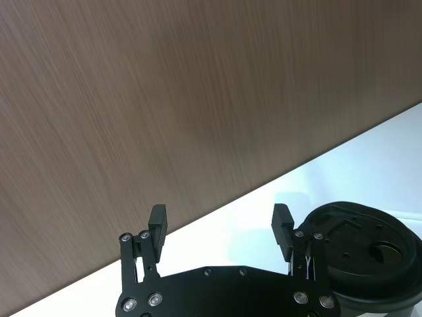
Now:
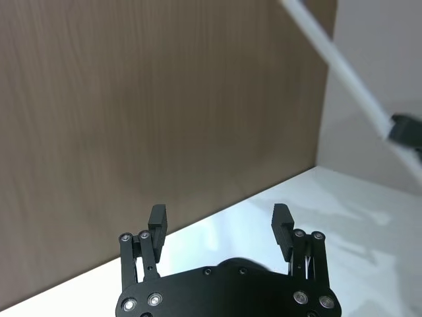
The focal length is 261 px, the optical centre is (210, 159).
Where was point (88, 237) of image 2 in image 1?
[169, 197]
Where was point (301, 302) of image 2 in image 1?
on the gripper
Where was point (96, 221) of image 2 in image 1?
[174, 180]
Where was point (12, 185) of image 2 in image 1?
[88, 149]
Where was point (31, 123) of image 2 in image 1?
[90, 84]
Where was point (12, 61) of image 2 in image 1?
[58, 19]
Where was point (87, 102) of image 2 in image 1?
[139, 50]
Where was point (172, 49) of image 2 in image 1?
out of view
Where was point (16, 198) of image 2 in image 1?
[95, 162]
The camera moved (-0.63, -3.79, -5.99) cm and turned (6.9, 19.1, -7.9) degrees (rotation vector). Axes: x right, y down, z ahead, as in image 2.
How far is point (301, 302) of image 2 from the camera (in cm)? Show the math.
Same point in image 1: it moves with the camera, so can't triangulate
Depth by eye ~ 11.5 cm
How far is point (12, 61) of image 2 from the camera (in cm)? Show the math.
Same point in image 1: (58, 19)
Lens distortion: small
With the camera's turn undone = (58, 19) rotated by (-6.9, -19.1, 7.9) degrees = (-47, -6)
Shift in y = -6 - 61 = -67 px
Pixels from centre = -6 - 159 = -165 px
Depth = (focal length * move down - pixels from centre * move ahead) / shift = (261 * (-3.79) - (-165) * (-5.99)) / (-67) = (-989.19 - 988.35) / (-67) = -1977.54 / (-67) = 29.5 cm
